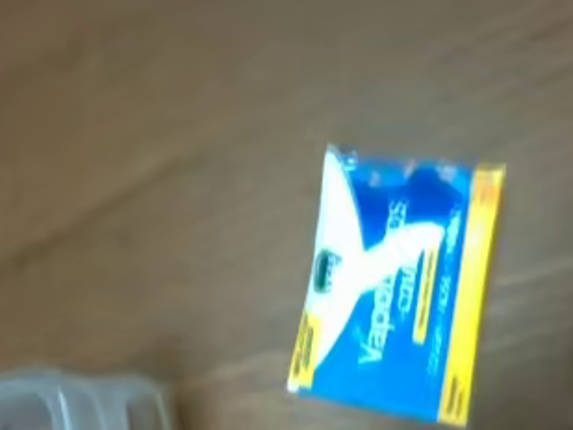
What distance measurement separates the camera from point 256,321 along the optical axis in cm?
30.7

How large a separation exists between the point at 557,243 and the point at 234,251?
15.8 cm

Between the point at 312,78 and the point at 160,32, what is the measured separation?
0.321 feet

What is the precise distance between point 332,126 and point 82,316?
0.173 m

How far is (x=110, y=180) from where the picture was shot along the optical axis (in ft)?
1.135

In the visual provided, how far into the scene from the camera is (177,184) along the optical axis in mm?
334

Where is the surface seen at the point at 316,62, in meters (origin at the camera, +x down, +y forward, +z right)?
(-0.081, 0.324, 0.016)

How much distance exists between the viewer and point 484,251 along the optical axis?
0.255m

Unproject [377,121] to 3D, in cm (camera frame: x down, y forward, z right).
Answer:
(-4.7, 30.9, 4.6)

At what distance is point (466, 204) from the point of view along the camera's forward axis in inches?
10.22

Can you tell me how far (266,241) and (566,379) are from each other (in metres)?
0.157

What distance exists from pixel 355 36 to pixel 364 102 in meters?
0.037

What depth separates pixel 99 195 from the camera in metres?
0.347

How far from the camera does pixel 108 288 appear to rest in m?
0.334

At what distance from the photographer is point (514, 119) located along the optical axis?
0.290 metres

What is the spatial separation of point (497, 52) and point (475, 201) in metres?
0.086

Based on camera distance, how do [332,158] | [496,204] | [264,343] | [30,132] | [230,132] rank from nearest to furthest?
[496,204]
[332,158]
[264,343]
[230,132]
[30,132]

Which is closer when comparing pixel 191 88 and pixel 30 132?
pixel 191 88

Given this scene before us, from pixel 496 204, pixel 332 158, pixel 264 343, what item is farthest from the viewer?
pixel 264 343

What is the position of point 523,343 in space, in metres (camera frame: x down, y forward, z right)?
(0.059, 0.271, 0.109)

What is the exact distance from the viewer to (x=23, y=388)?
33.7 cm

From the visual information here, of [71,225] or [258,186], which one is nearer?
[258,186]

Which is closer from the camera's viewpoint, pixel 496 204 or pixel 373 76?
pixel 496 204
